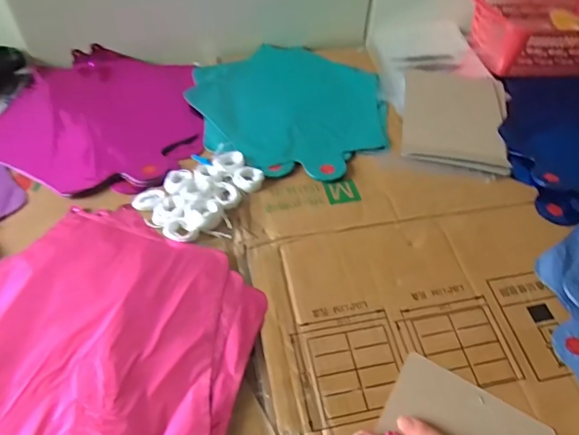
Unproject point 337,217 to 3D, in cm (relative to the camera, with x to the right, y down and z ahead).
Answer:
(4.7, 0.0, 44.0)

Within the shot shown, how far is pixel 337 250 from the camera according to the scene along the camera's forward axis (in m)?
0.41

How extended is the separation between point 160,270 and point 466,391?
266mm

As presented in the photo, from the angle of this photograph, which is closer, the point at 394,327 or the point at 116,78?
the point at 394,327

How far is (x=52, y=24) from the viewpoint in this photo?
26.58 inches

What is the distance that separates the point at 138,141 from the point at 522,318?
42.3 cm

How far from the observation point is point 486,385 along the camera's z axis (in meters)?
0.35

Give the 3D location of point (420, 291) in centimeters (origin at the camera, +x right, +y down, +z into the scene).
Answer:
(11.5, 6.4, 39.4)

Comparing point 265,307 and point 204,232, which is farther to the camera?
point 204,232

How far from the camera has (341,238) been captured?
0.42 m

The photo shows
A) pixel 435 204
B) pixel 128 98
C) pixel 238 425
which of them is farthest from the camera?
pixel 128 98

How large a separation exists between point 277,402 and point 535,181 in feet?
1.14

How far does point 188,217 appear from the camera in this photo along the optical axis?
0.42 meters

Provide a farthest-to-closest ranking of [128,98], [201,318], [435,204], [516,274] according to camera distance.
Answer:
[128,98] > [435,204] > [516,274] > [201,318]

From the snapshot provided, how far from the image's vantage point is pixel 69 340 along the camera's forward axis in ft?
1.16

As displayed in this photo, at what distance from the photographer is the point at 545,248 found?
0.42 meters

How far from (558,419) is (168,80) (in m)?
0.54

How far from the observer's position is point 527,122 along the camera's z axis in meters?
0.57

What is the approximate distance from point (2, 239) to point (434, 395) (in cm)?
39.9

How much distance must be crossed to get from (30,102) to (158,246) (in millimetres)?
305

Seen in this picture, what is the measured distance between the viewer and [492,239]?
16.94 inches

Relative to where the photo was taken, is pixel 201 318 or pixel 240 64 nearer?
pixel 201 318

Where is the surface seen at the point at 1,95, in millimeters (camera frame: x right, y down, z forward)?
(-366, -155, 579)
